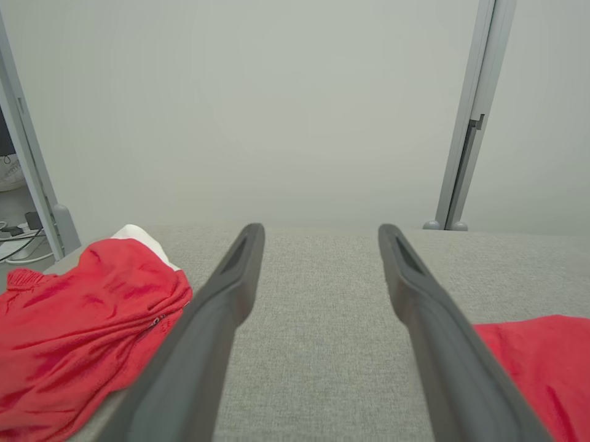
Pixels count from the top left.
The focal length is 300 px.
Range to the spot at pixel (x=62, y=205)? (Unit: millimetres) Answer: Approximately 851 millimeters
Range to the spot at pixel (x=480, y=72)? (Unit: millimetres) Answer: Approximately 571 millimeters
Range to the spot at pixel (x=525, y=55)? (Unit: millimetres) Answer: Approximately 537 millimeters
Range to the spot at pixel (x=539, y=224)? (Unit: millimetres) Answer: Approximately 689 millimeters
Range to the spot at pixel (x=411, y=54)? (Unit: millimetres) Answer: Approximately 570 millimeters
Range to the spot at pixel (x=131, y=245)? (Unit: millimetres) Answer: Approximately 290 millimeters
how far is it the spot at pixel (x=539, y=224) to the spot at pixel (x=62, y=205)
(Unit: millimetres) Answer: Approximately 1238 millimeters
